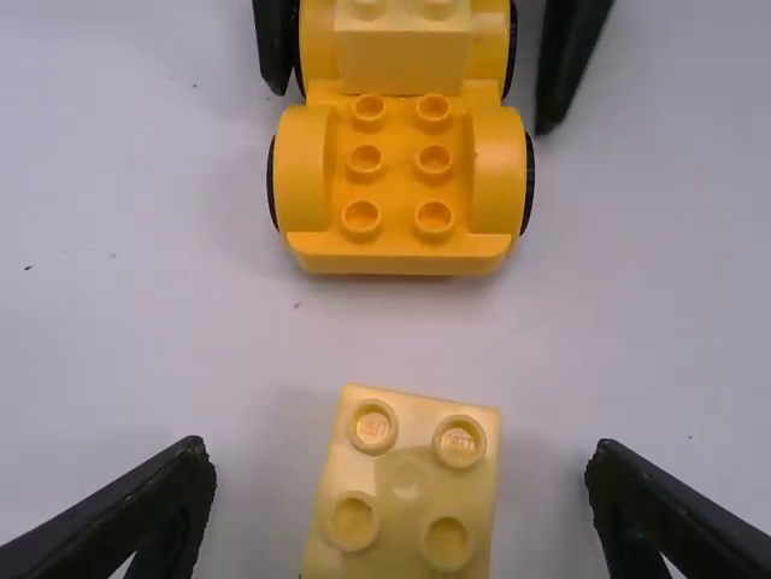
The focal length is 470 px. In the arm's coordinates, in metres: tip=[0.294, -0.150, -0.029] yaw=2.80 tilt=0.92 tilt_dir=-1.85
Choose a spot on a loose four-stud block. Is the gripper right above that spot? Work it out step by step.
Loose four-stud block: pixel (411, 477)
Spot straight below the gripper: (398, 464)
Gap right in the image ≈ 0.003 m
Gap up in the image ≈ -0.003 m
Image right, in the arm's axes = (cos(yaw), sin(yaw)) = (cos(2.80), sin(2.80)) = (-0.942, 0.335)
Image up, in the arm's axes = (-sin(yaw), cos(yaw)) = (-0.335, -0.942)
Move = gap right × image right + gap up × image up = 0.003 × (-0.942, 0.335) + (-0.003) × (-0.335, -0.942) = (-0.002, 0.004) m
New position = tip + move = (0.294, -0.150) + (-0.002, 0.004) = (0.292, -0.146) m
Distance to move = √((-0.002)² + 0.004²) = 0.004 m
Lined up (within 0.02 m)? 0.004 < 0.02, so yes
